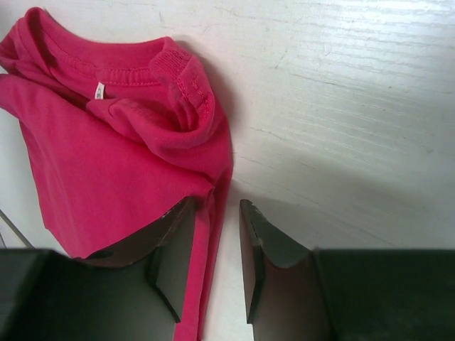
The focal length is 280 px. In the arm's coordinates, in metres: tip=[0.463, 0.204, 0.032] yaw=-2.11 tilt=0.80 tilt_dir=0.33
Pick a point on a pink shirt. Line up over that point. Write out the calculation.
Pink shirt: at (116, 159)
Spot straight below the gripper: (234, 194)
Error right in the picture ≈ -0.070 m
Error up in the picture ≈ 0.014 m
Picture right, in the arm's axes = (cos(yaw), sin(yaw)) = (cos(-2.11), sin(-2.11)) = (-0.513, -0.858)
Picture up, in the arm's axes = (-sin(yaw), cos(yaw)) = (0.858, -0.513)
Move = error right * picture right + error up * picture up = -0.070 * (-0.513, -0.858) + 0.014 * (0.858, -0.513) = (0.048, 0.053) m
New position = tip + move = (0.463, 0.204) + (0.048, 0.053) = (0.511, 0.257) m
Distance to move = sqrt(0.048^2 + 0.053^2) = 0.072 m
Lined up before the move (within 0.02 m)? 0.072 >= 0.02, so no
